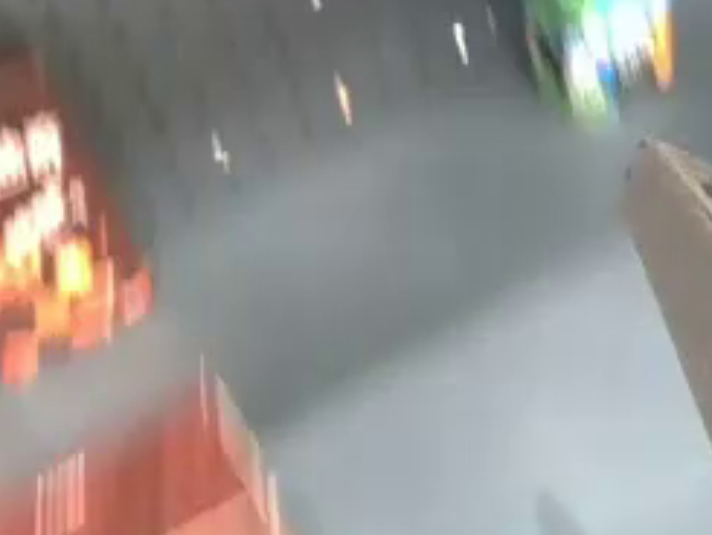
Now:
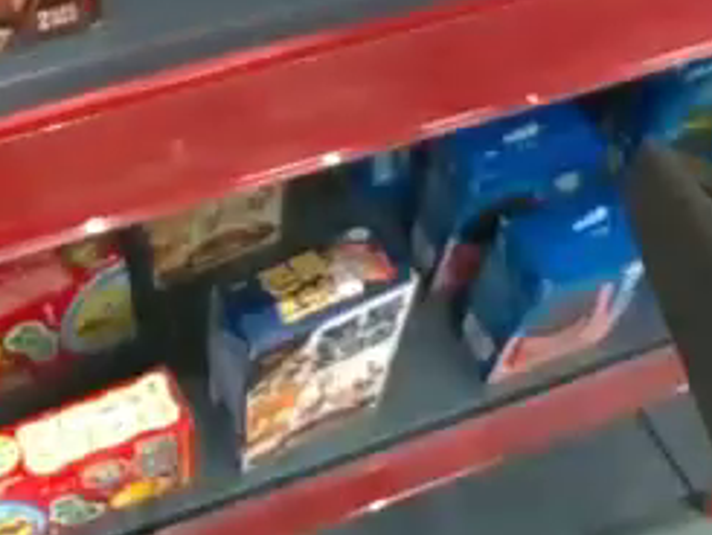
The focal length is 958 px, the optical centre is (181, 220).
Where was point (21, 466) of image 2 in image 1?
out of view
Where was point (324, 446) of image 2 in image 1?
out of view
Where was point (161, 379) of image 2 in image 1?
out of view
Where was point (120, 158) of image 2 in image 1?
out of view
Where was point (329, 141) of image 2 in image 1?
out of view
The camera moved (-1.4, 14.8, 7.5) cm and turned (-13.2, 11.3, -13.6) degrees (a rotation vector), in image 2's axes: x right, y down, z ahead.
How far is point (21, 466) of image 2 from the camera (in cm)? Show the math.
In image 1: out of view, so can't triangulate
Estimated depth ≈ 52.1 cm
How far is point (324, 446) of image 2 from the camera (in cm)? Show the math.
In image 1: out of view, so can't triangulate
Estimated depth ≈ 60.5 cm
